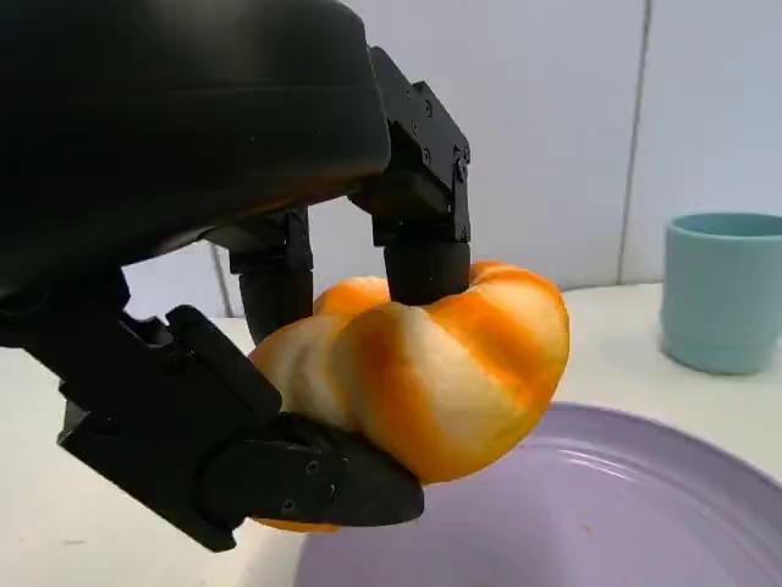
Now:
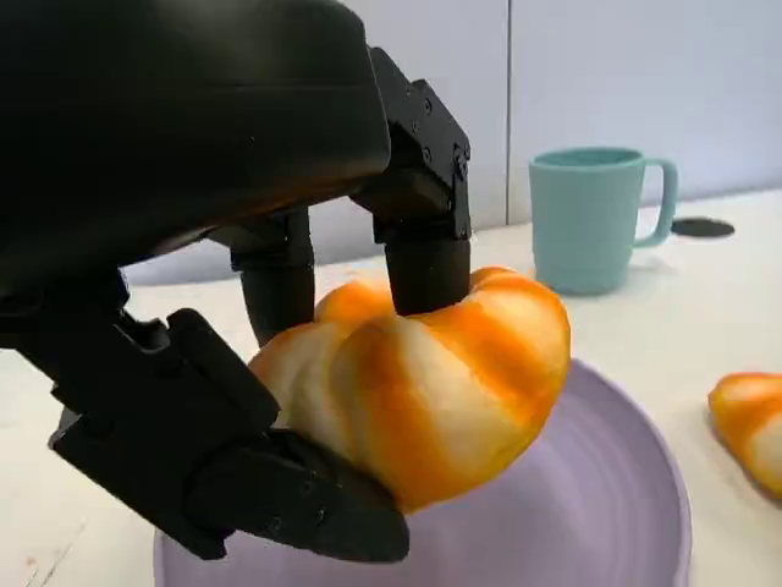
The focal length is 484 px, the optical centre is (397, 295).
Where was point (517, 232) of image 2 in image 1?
[631, 293]
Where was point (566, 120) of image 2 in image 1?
[692, 180]
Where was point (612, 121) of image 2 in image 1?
[745, 182]
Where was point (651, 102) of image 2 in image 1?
out of view
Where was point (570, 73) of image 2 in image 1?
[700, 132]
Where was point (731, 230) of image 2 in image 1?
out of view
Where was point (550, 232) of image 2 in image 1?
[685, 304]
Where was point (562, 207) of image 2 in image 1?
[703, 279]
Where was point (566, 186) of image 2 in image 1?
[710, 257]
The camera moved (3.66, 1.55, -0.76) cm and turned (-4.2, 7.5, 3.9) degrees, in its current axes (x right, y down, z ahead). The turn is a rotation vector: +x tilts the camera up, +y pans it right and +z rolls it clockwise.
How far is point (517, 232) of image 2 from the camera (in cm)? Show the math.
In image 1: (631, 293)
Lens distortion: small
Corrected for the turn = (631, 293) rotated by (4.2, -7.5, -3.9) degrees = (556, 245)
Parallax in x = 556 - 517 = 39 px
Pixels from centre = 556 - 397 = 159 px
Depth = (focal length * move right - pixels from centre * move ahead) / parallax = (484 * 3.66 - 159 * (-0.76)) / 39 = (1771.44 - (-120.84)) / 39 = 1892.28 / 39 = 48.5 cm
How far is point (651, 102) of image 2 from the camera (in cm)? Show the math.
In image 1: out of view, so can't triangulate
Depth by eye ~ 44.8 cm
